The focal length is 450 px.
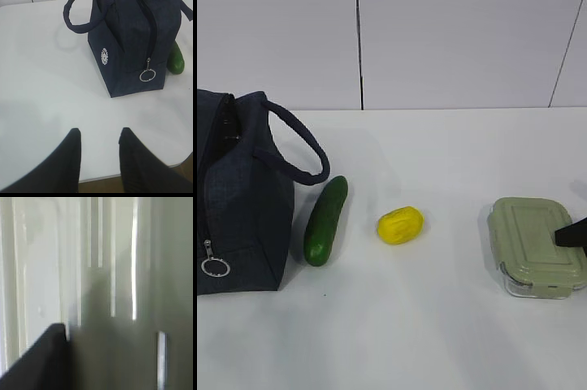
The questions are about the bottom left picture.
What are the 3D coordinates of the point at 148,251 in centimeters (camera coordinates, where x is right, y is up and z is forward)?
(1.0, 0.8, 8.2)

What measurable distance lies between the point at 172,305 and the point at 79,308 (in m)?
0.023

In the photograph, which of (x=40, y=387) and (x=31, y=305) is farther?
(x=31, y=305)

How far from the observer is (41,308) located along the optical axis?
0.129 m

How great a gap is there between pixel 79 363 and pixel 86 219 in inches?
1.32

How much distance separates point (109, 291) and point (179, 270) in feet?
0.051

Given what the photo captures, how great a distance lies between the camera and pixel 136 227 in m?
0.082

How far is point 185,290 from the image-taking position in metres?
0.086

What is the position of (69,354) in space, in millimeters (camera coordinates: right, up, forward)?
(-6, -15, 111)

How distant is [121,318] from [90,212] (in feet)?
0.074

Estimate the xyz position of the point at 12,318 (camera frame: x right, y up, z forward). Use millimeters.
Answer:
(-27, -8, 150)

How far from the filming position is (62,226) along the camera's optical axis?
106mm

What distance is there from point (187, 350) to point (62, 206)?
44mm

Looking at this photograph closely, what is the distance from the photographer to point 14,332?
15.2 cm

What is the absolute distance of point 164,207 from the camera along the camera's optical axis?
8.0 cm

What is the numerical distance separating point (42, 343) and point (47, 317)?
22 millimetres

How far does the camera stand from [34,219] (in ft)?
0.401

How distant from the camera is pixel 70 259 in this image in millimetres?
102

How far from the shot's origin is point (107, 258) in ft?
0.297
